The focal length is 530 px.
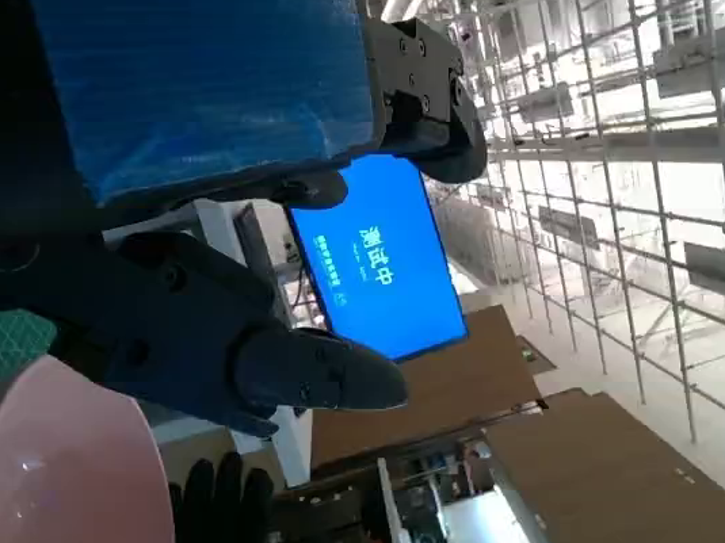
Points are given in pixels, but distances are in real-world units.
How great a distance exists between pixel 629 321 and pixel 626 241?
639 millimetres

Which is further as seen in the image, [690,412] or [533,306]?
[533,306]

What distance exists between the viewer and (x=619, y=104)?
142.95 inches

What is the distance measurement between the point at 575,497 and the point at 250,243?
247.0 centimetres

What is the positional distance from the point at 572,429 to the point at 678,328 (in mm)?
1098

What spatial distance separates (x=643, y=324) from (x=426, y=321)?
10.755ft

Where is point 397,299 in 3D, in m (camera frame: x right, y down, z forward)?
(0.095, 0.075, 1.408)

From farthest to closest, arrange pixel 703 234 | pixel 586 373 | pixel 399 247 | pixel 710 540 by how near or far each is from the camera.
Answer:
pixel 586 373 > pixel 703 234 > pixel 710 540 > pixel 399 247

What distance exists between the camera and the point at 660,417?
3.548 meters

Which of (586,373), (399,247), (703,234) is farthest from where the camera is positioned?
(586,373)

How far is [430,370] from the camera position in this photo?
3.885m

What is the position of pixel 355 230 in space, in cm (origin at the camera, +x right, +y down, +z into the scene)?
(-1.6, -10.5, 137.0)

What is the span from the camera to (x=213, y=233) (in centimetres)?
113.5

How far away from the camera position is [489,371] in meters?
3.878

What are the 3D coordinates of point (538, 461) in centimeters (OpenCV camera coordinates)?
(105.6, 113.4, 315.8)

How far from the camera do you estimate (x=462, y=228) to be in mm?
6195

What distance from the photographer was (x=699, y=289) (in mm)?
3384

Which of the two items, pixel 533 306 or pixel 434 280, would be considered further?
pixel 533 306

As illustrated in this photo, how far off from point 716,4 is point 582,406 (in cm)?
247.2

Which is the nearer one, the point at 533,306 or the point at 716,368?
the point at 716,368

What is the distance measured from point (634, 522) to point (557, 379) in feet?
5.912

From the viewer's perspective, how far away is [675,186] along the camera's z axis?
3332 mm

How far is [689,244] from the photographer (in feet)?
10.862
